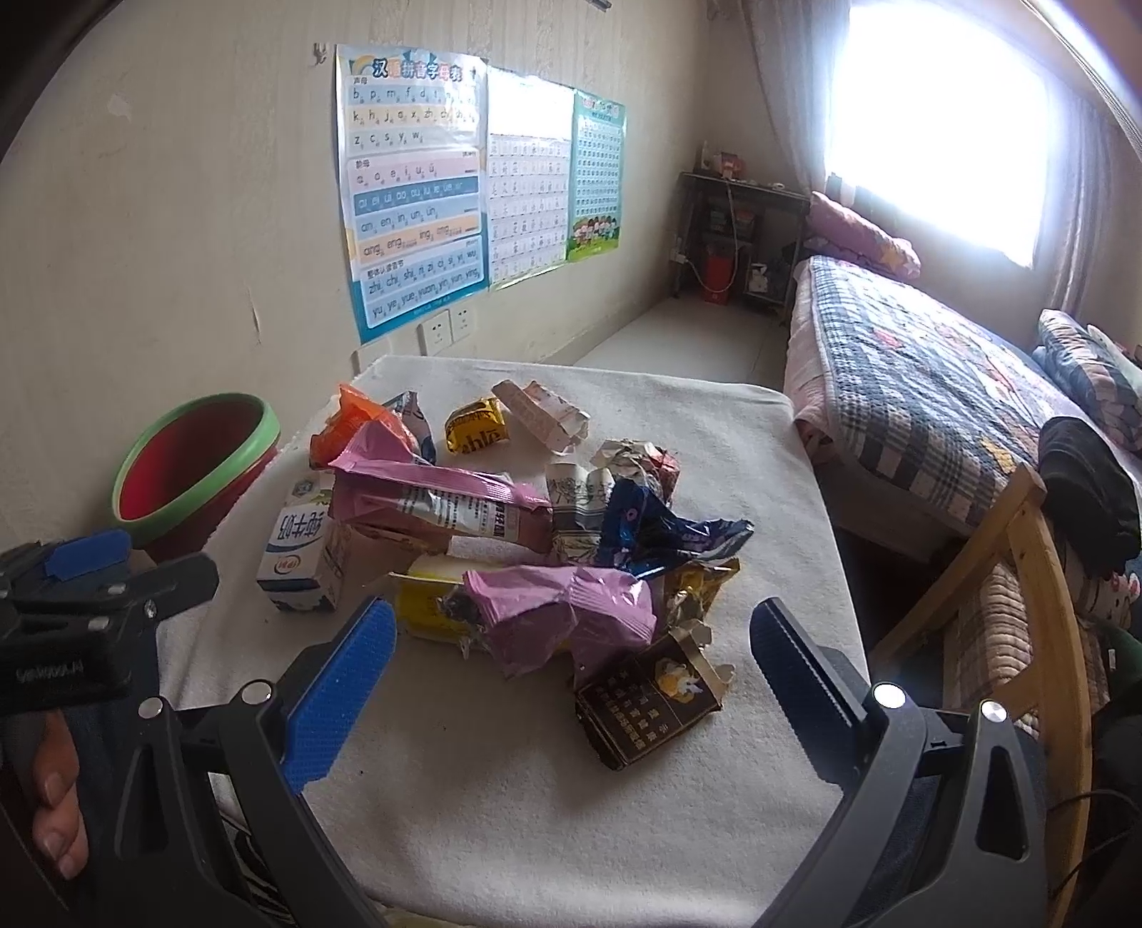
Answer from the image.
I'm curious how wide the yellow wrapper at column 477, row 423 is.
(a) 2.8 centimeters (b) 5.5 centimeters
b
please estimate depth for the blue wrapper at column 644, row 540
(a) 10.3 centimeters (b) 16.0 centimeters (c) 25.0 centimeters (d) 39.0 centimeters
c
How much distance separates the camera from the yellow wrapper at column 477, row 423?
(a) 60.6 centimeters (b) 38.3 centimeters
b
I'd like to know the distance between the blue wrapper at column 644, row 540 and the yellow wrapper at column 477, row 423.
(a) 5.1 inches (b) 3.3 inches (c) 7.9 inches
c
